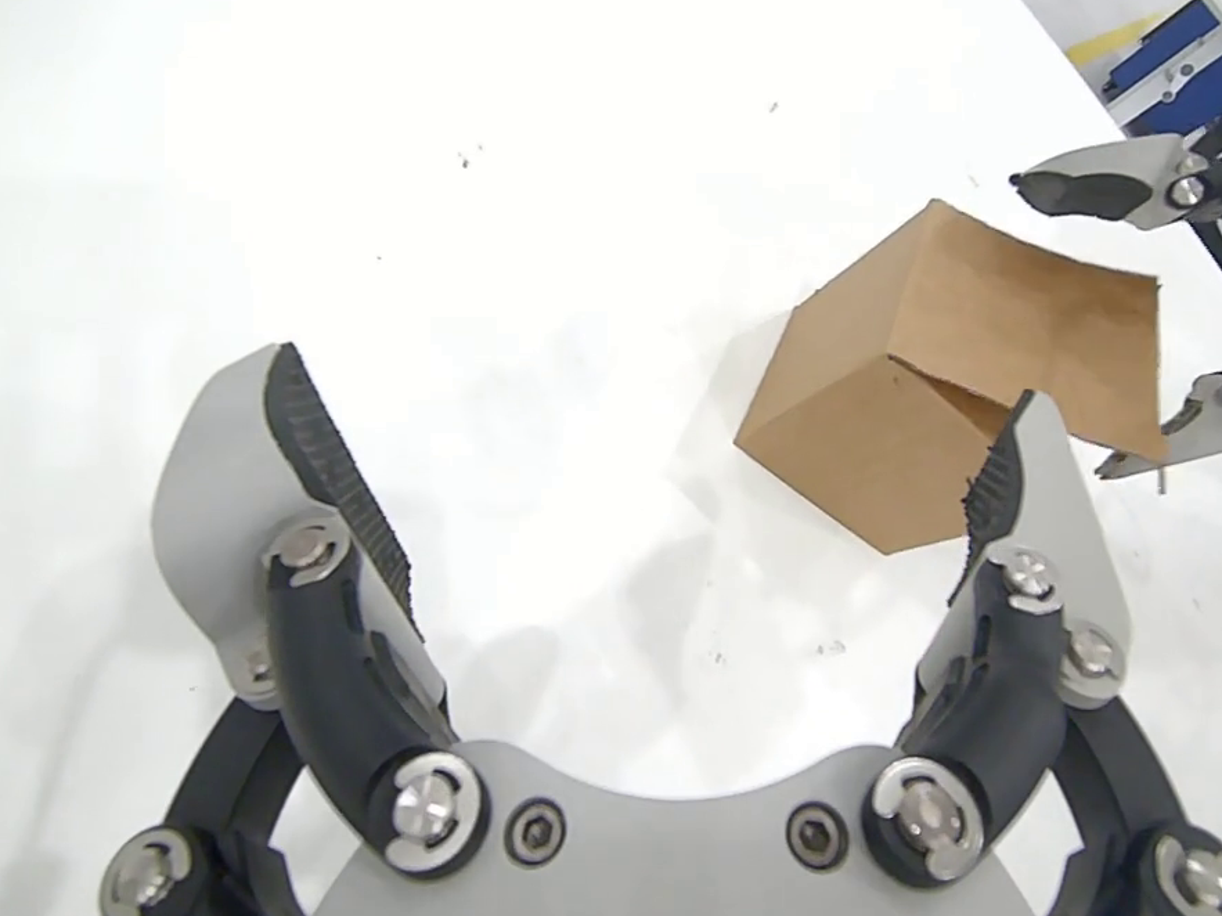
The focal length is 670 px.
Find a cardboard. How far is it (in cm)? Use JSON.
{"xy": [883, 399], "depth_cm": 20.1}
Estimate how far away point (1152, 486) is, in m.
0.38
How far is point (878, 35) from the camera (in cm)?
43.7
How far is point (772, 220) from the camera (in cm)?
30.8
